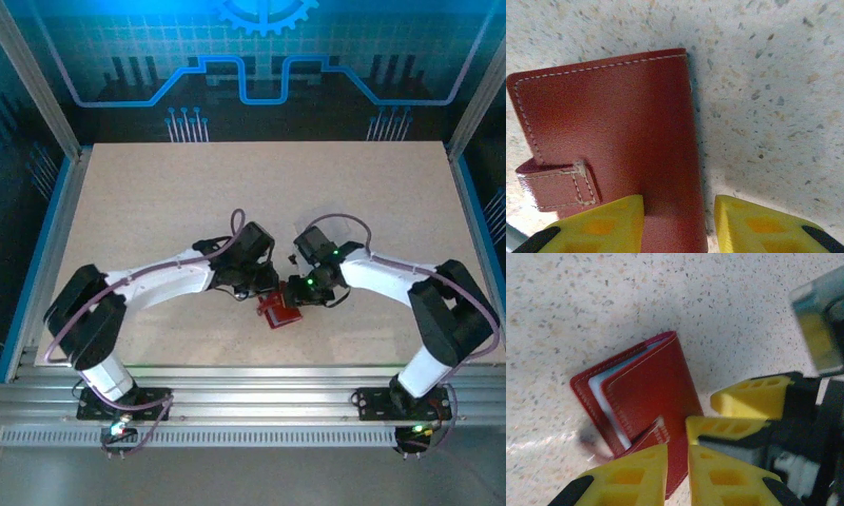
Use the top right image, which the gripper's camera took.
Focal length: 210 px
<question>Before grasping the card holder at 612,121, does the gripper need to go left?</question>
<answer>yes</answer>
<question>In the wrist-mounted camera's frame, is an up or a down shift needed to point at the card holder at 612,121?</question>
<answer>up</answer>
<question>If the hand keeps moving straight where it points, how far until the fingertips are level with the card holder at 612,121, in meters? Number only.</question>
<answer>0.008</answer>
